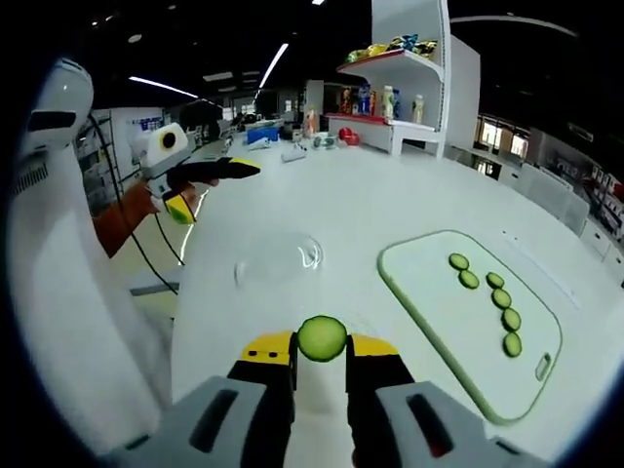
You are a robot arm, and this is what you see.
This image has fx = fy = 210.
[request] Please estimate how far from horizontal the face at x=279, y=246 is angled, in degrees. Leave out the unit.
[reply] 0
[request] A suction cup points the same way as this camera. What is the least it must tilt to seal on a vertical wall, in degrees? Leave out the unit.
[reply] 34
